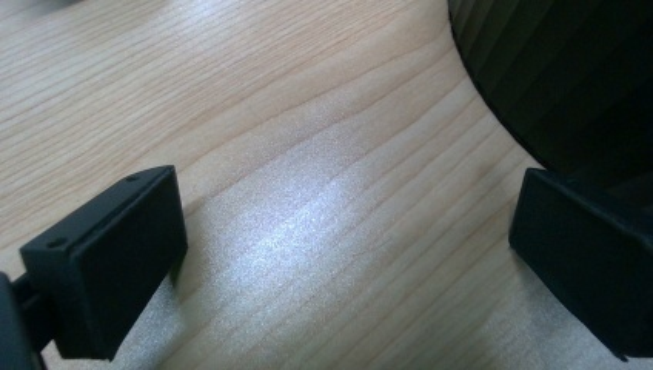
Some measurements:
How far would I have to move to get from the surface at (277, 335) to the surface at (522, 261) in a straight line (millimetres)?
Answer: Close to 71 mm.
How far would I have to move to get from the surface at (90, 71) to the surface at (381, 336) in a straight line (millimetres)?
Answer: Close to 131 mm.
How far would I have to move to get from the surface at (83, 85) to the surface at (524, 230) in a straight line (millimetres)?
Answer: Close to 145 mm.
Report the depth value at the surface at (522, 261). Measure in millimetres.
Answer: The surface at (522, 261) sits about 95 mm away.
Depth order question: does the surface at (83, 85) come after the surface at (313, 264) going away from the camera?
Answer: Yes
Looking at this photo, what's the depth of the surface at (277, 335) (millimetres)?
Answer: Around 87 mm.
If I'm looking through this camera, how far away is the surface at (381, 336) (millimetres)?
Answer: I'd say 87 mm.
